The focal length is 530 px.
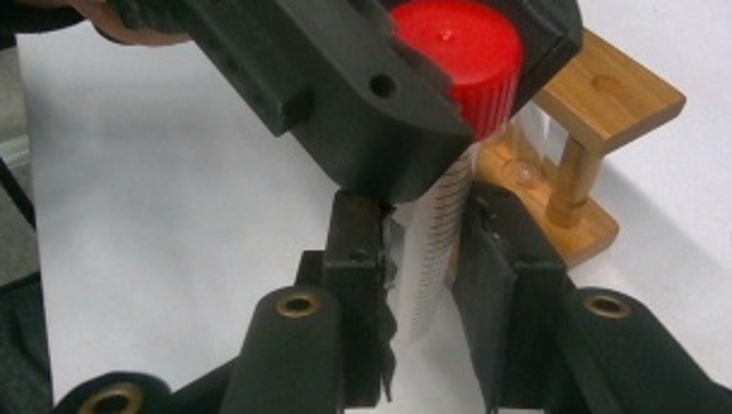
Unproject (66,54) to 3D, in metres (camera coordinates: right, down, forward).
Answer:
(-0.202, -0.103, 0.350)

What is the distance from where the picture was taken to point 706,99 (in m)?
0.282

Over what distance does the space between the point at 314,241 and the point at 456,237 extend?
0.151 meters

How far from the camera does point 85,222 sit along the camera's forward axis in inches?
10.23

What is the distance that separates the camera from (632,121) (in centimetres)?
15.9

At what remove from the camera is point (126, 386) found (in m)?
0.062

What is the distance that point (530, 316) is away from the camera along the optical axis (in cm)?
7.6

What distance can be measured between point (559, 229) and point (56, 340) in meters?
0.217

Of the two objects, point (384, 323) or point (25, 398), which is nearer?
point (384, 323)

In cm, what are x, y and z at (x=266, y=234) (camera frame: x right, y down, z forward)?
(-4.7, 1.3, 24.8)

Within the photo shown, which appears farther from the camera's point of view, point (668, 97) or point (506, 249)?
point (668, 97)

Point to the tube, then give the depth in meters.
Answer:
(427, 258), 0.100 meters

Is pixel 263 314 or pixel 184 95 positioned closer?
pixel 263 314

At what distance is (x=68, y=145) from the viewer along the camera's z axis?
29.5 centimetres

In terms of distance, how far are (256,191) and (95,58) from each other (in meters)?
0.173

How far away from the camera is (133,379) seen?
0.205 feet

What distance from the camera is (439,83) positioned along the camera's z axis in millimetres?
80
